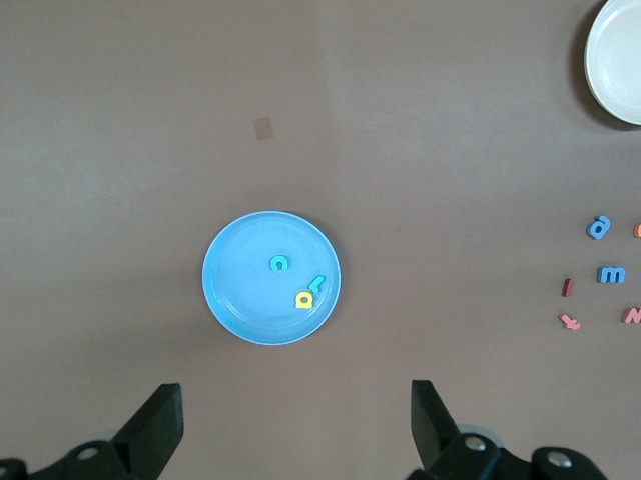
Give your best guess for how wide the blue plate located at <270, 267> is.
Answer:
Maybe 0.197 m.
Can you tell how far the blue plate located at <270, 267> is from the camera?
Answer:
Approximately 0.573 m.
